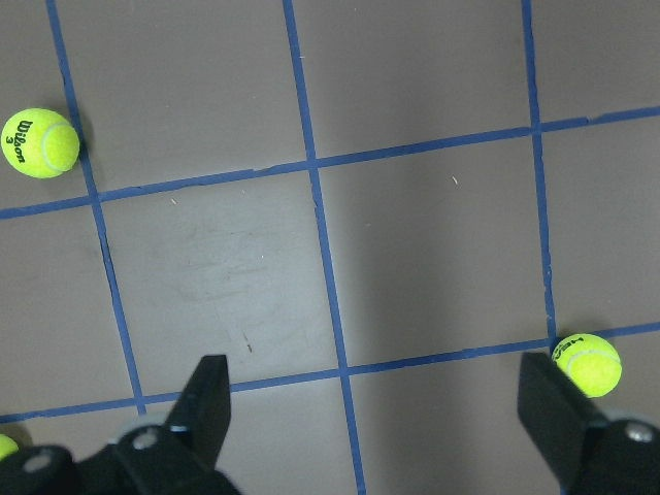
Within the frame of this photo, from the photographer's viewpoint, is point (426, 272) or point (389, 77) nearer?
point (389, 77)

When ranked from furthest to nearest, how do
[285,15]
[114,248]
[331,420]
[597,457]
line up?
[331,420]
[114,248]
[285,15]
[597,457]

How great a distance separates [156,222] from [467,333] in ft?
1.207

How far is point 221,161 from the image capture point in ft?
1.689

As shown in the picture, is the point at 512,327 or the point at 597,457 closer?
the point at 597,457

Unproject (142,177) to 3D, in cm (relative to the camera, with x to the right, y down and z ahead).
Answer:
(-21.0, -7.3, 51.8)

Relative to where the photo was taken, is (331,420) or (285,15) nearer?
(285,15)

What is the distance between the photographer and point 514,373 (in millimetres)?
555

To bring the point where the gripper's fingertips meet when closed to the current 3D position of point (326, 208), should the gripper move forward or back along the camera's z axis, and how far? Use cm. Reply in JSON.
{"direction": "forward", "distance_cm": 36.5}

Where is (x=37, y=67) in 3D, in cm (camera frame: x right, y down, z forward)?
(-31.2, -18.5, 49.8)

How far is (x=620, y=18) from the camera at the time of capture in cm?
49.2

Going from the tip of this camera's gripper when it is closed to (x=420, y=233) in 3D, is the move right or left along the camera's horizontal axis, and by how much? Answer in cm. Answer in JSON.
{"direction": "right", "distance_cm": 7.8}

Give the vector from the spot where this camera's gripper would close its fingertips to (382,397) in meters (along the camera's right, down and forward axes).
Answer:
(0.039, 0.138, 0.401)

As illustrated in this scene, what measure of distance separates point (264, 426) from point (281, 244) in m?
0.217

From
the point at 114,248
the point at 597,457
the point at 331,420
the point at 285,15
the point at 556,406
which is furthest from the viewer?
the point at 331,420

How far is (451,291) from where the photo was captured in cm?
53.9

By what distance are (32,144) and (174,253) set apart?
169 mm

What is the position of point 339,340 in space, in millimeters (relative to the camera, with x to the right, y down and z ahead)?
(2, 108, 549)

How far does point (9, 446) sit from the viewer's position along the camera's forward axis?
553 millimetres

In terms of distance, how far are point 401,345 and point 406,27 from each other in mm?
343

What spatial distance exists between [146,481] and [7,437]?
0.618 metres

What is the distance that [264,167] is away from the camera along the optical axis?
1.694 feet

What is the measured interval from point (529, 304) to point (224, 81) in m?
0.411

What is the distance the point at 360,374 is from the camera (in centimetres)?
55.6

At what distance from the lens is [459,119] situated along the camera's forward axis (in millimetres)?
508

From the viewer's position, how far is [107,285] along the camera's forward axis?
21.15 inches

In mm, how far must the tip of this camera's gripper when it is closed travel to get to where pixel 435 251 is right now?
386
